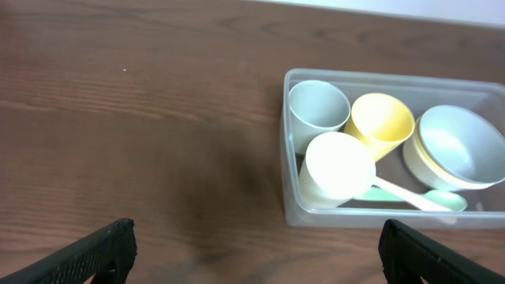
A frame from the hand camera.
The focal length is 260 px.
1. Estimate the straight-line distance from the gripper tips to the container at column 423, row 91. Use centimetres.
Around 35.9 centimetres
